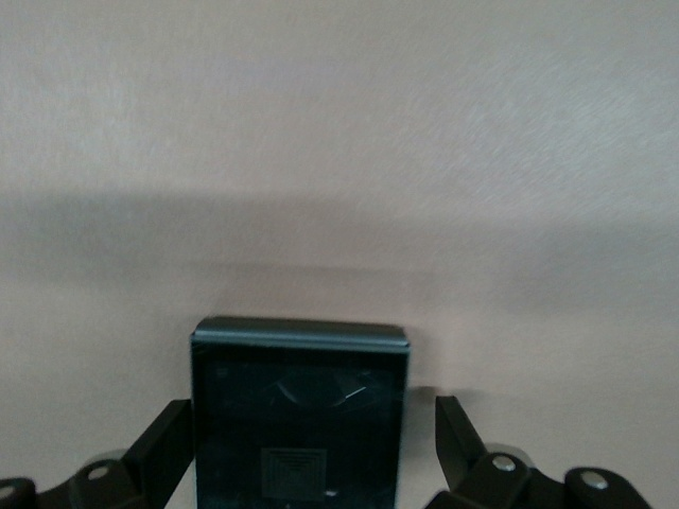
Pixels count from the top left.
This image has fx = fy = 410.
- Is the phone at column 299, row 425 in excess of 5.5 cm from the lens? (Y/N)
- Y.
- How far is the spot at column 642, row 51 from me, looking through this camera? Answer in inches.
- 5.1 in.
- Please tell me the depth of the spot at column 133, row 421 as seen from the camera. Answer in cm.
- 15.3 cm.
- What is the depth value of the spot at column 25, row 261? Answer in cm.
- 14.3 cm.
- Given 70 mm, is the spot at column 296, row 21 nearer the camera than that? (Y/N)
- N.
